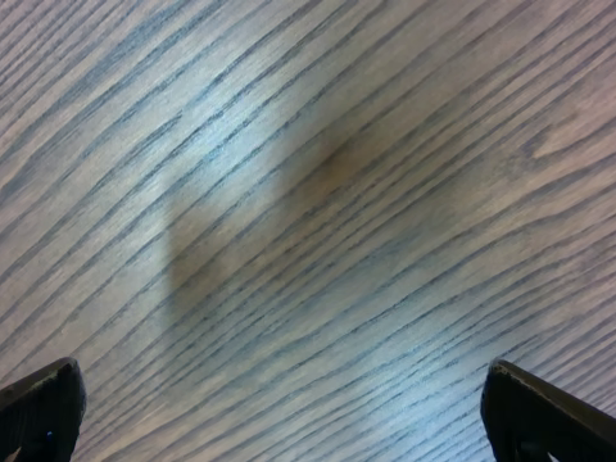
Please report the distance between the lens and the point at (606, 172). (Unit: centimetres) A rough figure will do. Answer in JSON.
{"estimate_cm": 16}
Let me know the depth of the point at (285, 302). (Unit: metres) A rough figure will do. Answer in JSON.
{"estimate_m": 0.17}
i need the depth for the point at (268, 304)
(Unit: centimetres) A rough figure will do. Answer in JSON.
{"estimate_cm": 17}
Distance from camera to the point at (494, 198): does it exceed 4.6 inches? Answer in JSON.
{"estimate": true}
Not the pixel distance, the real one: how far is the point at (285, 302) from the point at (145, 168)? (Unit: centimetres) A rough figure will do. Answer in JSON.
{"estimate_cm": 7}
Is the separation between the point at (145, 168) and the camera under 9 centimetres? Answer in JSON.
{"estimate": false}
